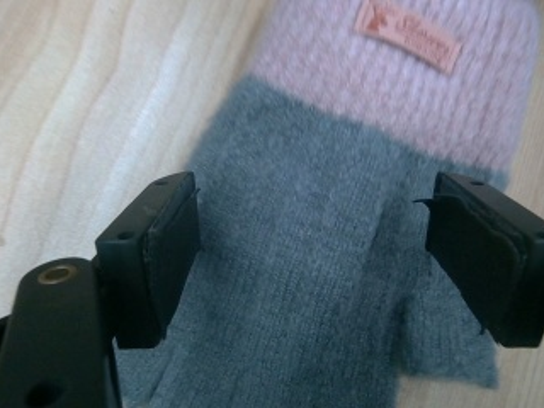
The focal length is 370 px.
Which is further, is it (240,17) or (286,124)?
(240,17)

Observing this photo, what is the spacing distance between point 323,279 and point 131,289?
0.053m

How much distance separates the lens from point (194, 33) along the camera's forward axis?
0.463 feet

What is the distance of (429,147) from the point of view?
0.106m

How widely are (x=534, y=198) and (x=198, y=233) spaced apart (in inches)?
4.94

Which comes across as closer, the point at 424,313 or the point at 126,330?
the point at 126,330

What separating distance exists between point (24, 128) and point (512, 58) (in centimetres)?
16.1

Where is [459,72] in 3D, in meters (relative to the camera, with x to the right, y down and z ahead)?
(0.055, -0.038, 0.104)

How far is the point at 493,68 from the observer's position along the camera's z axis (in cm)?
10.5

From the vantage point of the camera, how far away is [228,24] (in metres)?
0.142

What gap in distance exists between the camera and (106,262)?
2.70 inches

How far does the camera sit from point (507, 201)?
0.255 feet

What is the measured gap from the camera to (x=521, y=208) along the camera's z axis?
74mm

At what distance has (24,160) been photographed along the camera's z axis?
0.428 feet

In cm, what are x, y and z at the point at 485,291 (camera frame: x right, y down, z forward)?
(4.5, 1.8, 7.5)

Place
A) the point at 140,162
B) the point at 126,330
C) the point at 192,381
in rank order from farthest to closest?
the point at 140,162 > the point at 192,381 > the point at 126,330

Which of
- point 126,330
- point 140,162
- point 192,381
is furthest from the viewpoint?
point 140,162

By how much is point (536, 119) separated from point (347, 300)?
111mm

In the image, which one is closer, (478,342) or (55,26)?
(478,342)

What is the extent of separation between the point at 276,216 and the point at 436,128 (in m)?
0.054

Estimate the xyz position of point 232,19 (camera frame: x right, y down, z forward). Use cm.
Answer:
(-1.5, -7.1, 14.3)

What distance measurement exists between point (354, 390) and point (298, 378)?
0.67 inches

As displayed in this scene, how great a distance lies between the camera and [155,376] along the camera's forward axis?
0.336 feet
